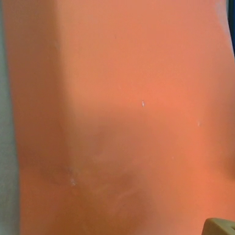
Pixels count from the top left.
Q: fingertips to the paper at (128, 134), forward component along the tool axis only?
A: About 3.4 centimeters.
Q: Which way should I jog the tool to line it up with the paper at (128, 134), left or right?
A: Right.
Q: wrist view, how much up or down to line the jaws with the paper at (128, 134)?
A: 2.7 centimeters up.
